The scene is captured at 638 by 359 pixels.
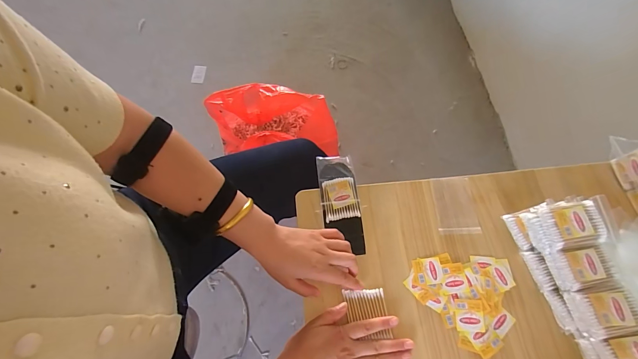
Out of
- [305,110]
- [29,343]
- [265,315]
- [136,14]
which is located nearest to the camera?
[29,343]

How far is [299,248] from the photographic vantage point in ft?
1.441

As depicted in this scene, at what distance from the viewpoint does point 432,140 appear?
119.2 centimetres

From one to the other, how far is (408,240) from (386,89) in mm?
926

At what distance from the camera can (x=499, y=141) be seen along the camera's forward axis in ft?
3.795

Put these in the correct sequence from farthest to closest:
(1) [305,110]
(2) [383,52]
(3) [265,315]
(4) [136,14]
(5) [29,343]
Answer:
(4) [136,14], (2) [383,52], (1) [305,110], (3) [265,315], (5) [29,343]

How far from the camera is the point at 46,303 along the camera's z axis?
16.9 centimetres

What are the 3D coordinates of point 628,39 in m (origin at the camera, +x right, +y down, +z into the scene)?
(1.294, -0.584, 1.315)

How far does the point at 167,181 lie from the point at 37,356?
0.214m

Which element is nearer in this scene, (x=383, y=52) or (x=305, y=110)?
(x=305, y=110)

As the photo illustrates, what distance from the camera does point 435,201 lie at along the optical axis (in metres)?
0.545

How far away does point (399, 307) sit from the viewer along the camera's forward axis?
473 mm

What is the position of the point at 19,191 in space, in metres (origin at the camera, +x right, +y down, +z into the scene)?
(-0.156, 0.006, 0.164)

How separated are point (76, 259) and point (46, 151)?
0.241 ft

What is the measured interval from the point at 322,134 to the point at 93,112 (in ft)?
2.661

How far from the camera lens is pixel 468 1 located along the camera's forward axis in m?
1.703

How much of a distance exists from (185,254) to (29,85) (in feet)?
1.181

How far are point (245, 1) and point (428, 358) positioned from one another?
5.064ft

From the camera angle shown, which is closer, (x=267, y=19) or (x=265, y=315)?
(x=265, y=315)

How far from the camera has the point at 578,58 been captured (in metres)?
1.419

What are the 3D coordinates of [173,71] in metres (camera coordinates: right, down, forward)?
(-0.622, -0.460, 1.345)

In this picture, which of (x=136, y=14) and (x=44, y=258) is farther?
(x=136, y=14)

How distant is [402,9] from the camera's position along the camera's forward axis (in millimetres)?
1462
